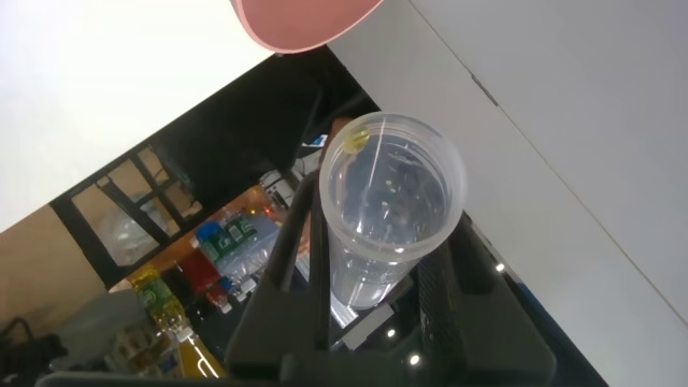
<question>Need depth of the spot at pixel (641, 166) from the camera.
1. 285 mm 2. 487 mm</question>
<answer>1</answer>
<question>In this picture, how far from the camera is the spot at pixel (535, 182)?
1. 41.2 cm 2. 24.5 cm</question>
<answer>1</answer>
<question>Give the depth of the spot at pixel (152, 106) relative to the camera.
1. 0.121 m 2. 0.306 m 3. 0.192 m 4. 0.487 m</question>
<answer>2</answer>
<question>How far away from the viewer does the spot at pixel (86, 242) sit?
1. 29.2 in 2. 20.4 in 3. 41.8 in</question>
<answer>1</answer>
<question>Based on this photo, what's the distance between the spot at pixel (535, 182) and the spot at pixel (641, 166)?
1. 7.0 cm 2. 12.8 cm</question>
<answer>2</answer>
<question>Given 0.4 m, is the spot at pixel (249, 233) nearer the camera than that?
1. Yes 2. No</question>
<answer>2</answer>
